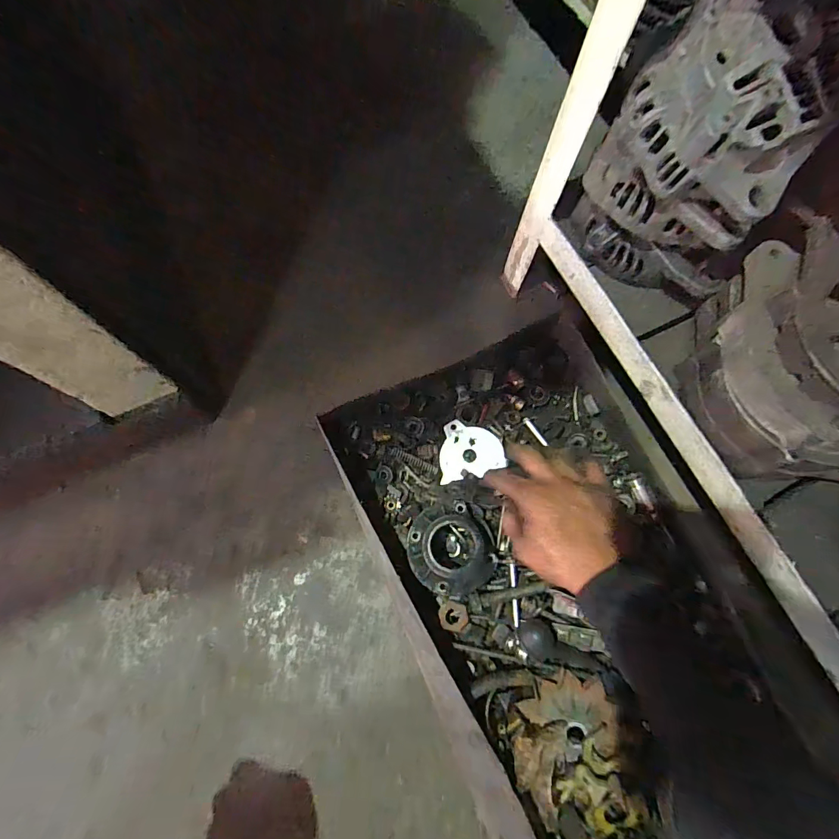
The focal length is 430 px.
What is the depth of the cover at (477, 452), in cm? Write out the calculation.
Edge pixels: (438, 459), (507, 459)
Physical span ≈ 7.7 cm
Apparent span = 507 - 438 = 69 px
Depth = focal length * physical span / apparent span = 430 * 7.7 / 69 = 48.0 cm
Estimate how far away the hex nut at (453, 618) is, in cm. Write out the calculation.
Edge pixels: (453, 600), (453, 633)
Physical span ≈ 3.2 cm
Apparent span = 633 - 600 = 33 px
Depth = focal length * physical span / apparent span = 430 * 3.2 / 33 = 41.7 cm
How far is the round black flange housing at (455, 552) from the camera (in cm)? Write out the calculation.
Edge pixels: (450, 509), (450, 597)
Physical span ≈ 9.0 cm
Apparent span = 597 - 509 = 88 px
Depth = focal length * physical span / apparent span = 430 * 9.0 / 88 = 44.0 cm
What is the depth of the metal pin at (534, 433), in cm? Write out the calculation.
Edge pixels: (523, 418), (546, 447)
Physical span ≈ 4.3 cm
Apparent span = sqrt((546 - 523)^2 + (447 - 418)^2) = 37 px
Depth = focal length * physical span / apparent span = 430 * 4.3 / 37 = 50.0 cm
